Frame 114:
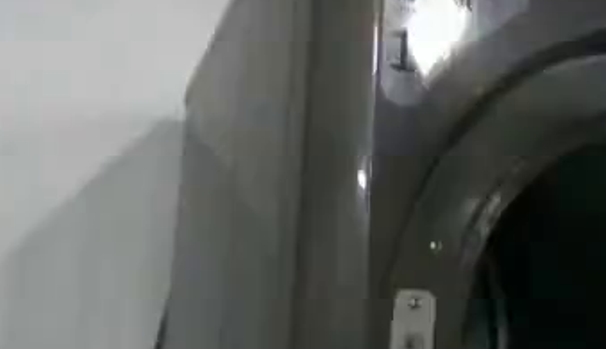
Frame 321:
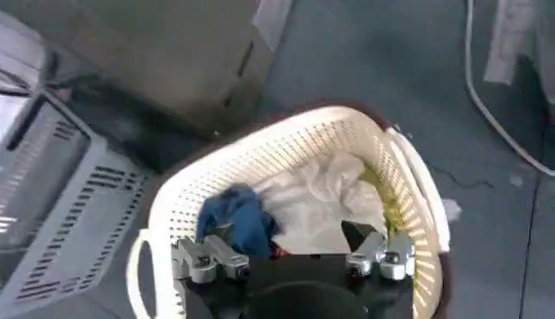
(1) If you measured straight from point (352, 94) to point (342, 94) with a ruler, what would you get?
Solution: 23mm
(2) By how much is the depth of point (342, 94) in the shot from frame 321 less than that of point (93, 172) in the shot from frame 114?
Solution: 412mm
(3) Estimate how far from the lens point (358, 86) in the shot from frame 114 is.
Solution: 464mm
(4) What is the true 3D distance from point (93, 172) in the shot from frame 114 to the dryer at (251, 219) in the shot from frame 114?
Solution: 630mm
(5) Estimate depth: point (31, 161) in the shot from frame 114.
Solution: 1042mm
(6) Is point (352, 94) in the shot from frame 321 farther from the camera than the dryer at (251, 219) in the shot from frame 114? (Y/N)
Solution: Y
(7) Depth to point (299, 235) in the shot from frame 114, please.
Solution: 441mm
